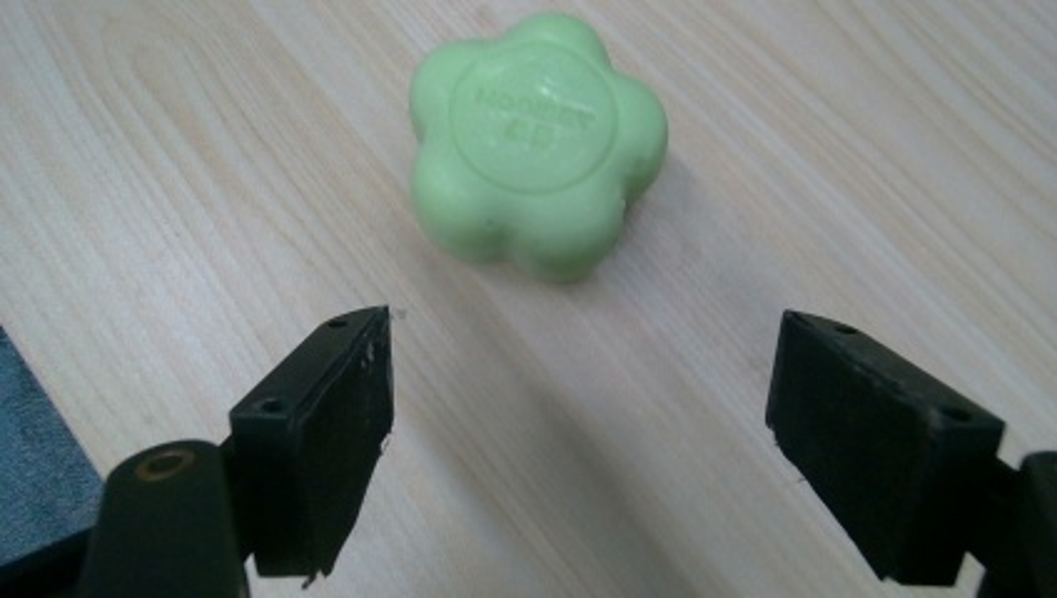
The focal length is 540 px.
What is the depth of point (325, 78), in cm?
16.2
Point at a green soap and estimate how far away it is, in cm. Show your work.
Position in the image: (542, 130)
Endpoints: (420, 147), (664, 147)
Size in the image = 664 - 420 = 244 px
True size: about 5.7 cm
Distance from the camera = focal length * true size / size in the image = 540 * 5.7 / 244 = 12.6 cm
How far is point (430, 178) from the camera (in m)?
0.122
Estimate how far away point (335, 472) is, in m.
0.072
